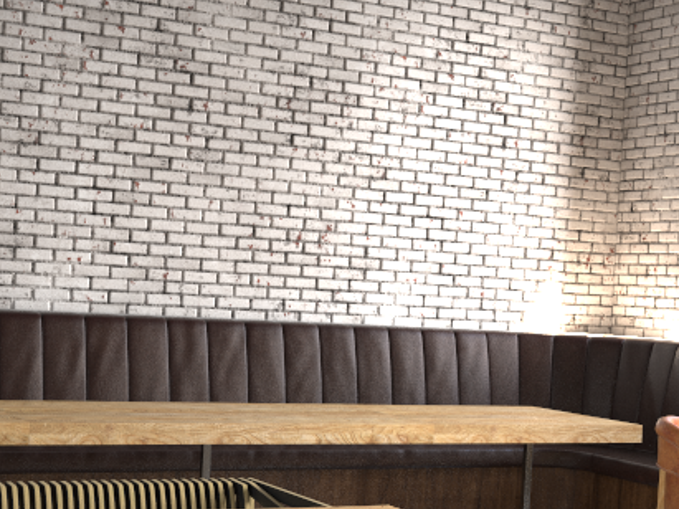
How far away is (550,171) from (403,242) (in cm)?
117

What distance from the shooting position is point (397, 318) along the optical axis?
29.4 ft

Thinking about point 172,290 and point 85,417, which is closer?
point 85,417

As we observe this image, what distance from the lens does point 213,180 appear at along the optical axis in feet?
27.8

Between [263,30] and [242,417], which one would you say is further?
[263,30]

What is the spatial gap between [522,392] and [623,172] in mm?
1838

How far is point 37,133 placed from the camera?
26.4 ft

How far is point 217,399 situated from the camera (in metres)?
7.89

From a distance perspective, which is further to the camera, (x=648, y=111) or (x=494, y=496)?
(x=648, y=111)

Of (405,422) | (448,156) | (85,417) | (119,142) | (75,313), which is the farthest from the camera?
(448,156)

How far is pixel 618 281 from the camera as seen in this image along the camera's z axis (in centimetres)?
962

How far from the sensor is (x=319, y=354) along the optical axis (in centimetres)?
821

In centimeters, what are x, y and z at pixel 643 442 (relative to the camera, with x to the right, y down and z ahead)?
(176, 109, 835)

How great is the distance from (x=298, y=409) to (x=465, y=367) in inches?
71.1

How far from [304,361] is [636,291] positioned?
2499 millimetres

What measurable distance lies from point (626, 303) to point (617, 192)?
2.47 ft

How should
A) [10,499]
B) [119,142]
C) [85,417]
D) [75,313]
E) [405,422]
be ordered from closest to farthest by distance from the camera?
[10,499] → [85,417] → [405,422] → [75,313] → [119,142]

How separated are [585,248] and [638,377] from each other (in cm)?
131

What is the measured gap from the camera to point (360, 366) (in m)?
8.30

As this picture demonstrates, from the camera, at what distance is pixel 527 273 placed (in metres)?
9.37

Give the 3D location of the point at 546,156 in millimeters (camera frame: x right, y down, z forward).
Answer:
(1330, -633, 9417)

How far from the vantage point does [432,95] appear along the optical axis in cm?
906

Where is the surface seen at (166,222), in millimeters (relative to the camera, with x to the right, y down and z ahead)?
(-958, -173, 8341)
